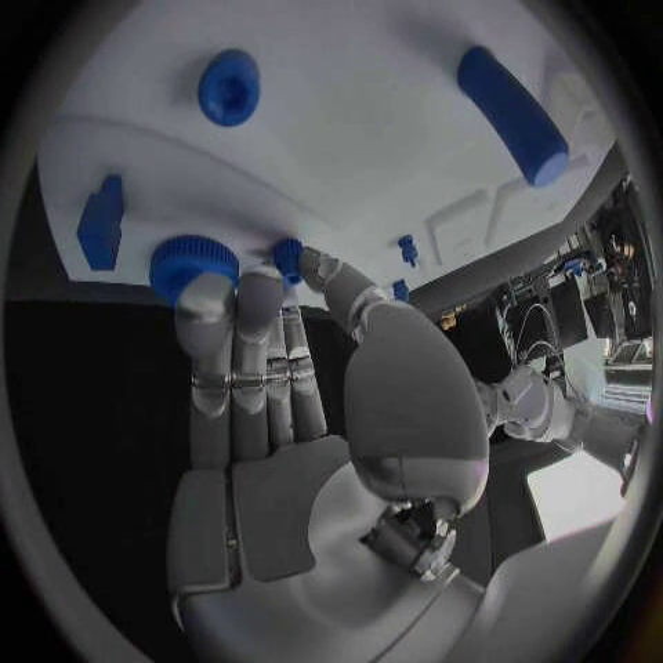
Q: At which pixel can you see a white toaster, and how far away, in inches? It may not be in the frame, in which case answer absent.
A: absent
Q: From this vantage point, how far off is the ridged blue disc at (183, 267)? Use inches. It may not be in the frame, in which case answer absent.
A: 3 inches
